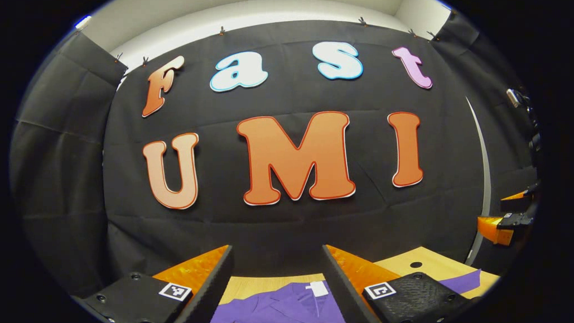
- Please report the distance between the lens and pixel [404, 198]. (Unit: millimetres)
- 600 mm
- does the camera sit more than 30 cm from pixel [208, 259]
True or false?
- False
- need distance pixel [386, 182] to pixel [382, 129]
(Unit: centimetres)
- 22.6 cm
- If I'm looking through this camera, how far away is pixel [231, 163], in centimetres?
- 62.1 cm
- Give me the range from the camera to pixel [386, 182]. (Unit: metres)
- 0.598 m
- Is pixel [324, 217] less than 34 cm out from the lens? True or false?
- False
